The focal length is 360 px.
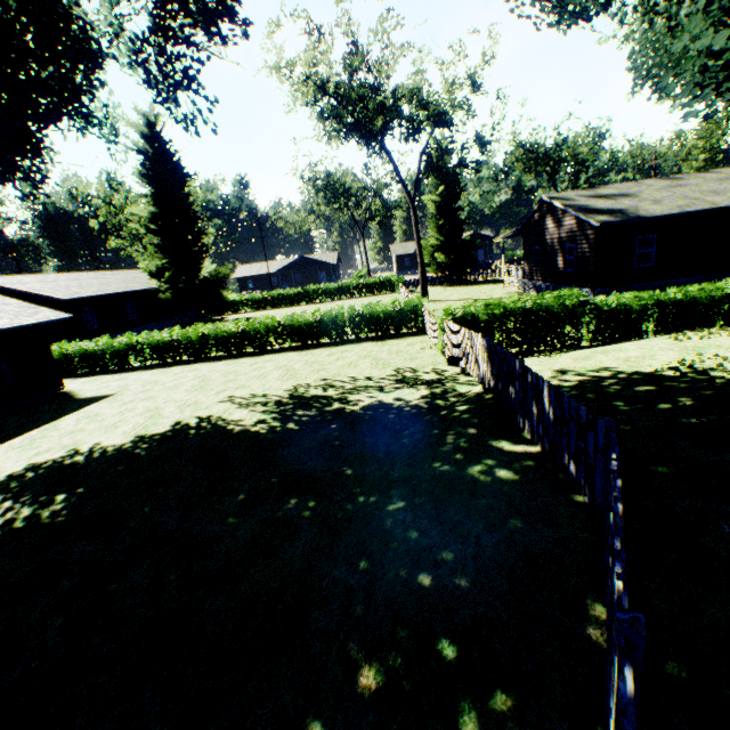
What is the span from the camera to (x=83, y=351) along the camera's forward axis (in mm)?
21656

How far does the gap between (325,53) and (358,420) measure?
1195 inches

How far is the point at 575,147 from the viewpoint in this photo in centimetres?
5916

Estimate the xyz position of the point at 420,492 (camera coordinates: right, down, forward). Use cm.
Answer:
(81, 187, 537)

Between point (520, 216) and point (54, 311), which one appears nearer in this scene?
point (54, 311)

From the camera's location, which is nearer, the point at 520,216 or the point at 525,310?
the point at 525,310

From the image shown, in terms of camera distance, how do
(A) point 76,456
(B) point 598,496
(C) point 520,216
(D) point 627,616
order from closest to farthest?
(D) point 627,616 → (B) point 598,496 → (A) point 76,456 → (C) point 520,216

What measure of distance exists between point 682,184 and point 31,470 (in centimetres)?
3276

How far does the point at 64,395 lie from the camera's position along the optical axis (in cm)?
1769

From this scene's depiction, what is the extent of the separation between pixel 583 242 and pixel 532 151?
46.7 meters

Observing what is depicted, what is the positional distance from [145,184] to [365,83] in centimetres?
2346

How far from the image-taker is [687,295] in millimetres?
12680

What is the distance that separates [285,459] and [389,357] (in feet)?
29.8

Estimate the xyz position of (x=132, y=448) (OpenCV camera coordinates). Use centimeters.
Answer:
(-669, 242, 1052)

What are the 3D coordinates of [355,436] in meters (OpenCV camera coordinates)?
(-0.22, 1.64, 8.41)

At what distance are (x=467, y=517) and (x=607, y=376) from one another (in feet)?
17.6

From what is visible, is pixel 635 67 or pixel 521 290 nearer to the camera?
pixel 635 67

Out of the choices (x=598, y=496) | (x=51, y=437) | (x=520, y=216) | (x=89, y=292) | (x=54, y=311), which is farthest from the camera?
(x=520, y=216)

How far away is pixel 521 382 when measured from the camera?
619 centimetres

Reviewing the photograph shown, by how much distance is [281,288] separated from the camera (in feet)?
246

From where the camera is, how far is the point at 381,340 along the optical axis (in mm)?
19906

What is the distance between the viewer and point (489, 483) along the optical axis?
5219 millimetres

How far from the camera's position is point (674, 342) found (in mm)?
9352
